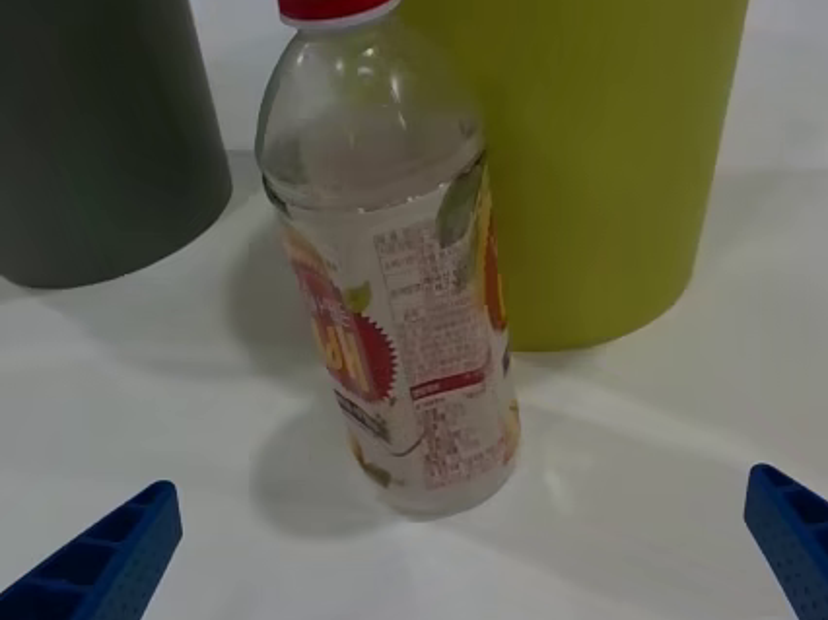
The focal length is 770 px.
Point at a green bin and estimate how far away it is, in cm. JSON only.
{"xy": [562, 4], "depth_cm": 23.8}
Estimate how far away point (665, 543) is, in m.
0.271
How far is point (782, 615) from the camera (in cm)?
24.5
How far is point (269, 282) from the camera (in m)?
0.421
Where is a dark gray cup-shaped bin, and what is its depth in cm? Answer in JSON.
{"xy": [88, 39], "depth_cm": 36.8}
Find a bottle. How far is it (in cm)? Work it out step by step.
Pixel: (389, 238)
Edge pixels: (284, 239), (489, 171)
Span in the image = sqrt((489 - 284)**2 + (239 - 171)**2) = 216 px
Physical span ~ 6.4 cm
Depth = focal length * physical span / span in the image = 770 * 6.4 / 216 = 22.8 cm
